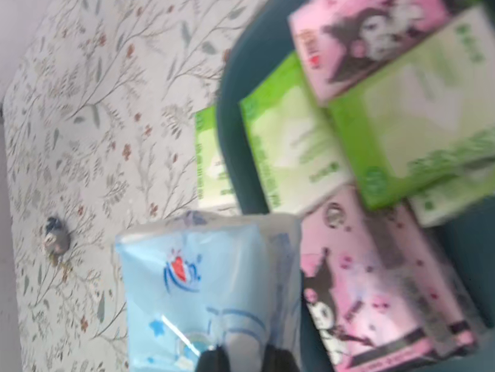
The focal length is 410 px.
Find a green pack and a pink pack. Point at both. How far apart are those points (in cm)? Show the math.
Green pack: at (301, 162), depth ≈ 20.3 cm
Pink pack: at (373, 13), depth ≈ 18.0 cm
Difference in the image plane ≈ 6.9 cm
Depth difference = 20.3 - 18.0 = 2.3 cm
Total distance = √(difference in the image plane² + depth difference²) = √(6.9² + 2.3²) = 7.3 cm
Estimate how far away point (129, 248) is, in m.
0.108
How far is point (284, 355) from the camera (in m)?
0.090
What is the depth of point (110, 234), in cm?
46.1
